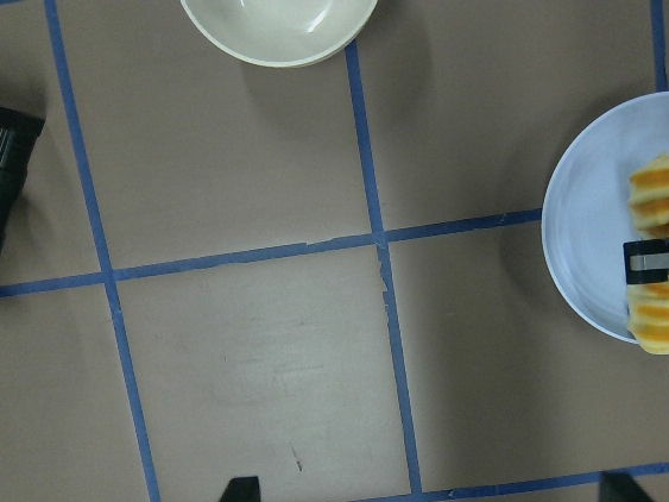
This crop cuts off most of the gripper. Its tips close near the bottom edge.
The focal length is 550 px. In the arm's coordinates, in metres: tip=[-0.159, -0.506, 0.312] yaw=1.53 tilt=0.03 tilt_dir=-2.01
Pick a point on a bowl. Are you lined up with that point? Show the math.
Bowl: pixel (265, 32)
Where the gripper would land: (410, 316)
Error right in the image ≈ -0.108 m
Error up in the image ≈ 0.230 m
Image right, in the arm's axes = (cos(yaw), sin(yaw)) = (cos(1.53), sin(1.53)) = (0.041, 0.999)
Image up, in the arm's axes = (-sin(yaw), cos(yaw)) = (-0.999, 0.041)
Move = error right · image right + error up · image up = -0.108 · (0.041, 0.999) + 0.230 · (-0.999, 0.041) = (-0.234, -0.098) m
New position = tip + move = (-0.159, -0.506) + (-0.234, -0.098) = (-0.393, -0.604) m
Length of the move = √((-0.234)² + (-0.098)²) = 0.254 m
Lined up (within 0.02 m)? 0.254 ≥ 0.02, so no
